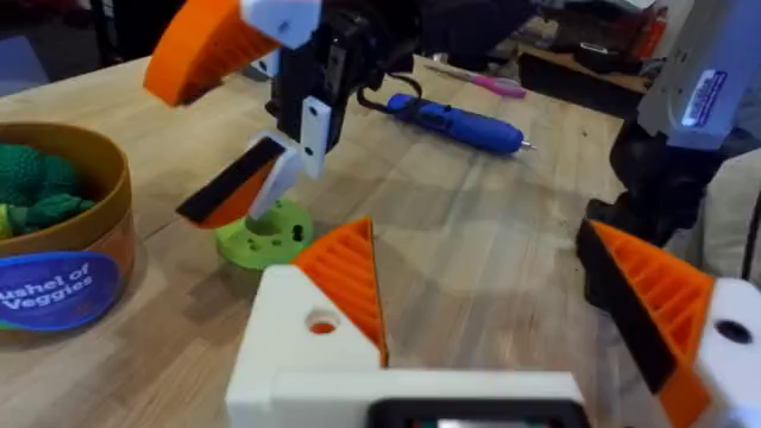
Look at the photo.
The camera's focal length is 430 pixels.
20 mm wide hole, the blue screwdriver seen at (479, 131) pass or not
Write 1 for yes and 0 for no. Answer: 0
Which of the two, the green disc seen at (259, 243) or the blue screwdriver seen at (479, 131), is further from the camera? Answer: blue screwdriver
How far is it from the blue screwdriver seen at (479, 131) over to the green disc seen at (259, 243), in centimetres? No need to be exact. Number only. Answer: 37
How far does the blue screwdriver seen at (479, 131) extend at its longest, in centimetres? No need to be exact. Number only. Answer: 23
